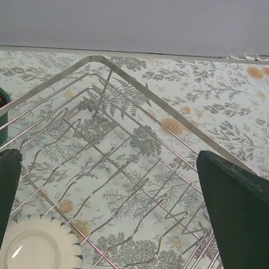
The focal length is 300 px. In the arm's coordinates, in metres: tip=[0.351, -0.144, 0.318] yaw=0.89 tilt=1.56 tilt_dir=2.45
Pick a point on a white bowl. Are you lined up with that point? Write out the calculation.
White bowl: pixel (34, 261)
Going straight down, the gripper lands at: (64, 266)
Offset right in the picture ≈ -0.031 m
Offset up in the picture ≈ 0.002 m
Picture right, in the arm's axes = (cos(yaw), sin(yaw)) = (cos(0.89), sin(0.89)) = (0.629, 0.777)
Picture up, in the arm's axes = (-sin(yaw), cos(yaw)) = (-0.777, 0.629)
Move = offset right · picture right + offset up · picture up = -0.031 · (0.629, 0.777) + 0.002 · (-0.777, 0.629) = (-0.021, -0.023) m
Goal = tip + move = (0.351, -0.144) + (-0.021, -0.023) = (0.330, -0.167) m
Length of the move = √((-0.021)² + (-0.023)²) = 0.031 m
Lined up (within 0.02 m)? 0.031 ≥ 0.02, so no
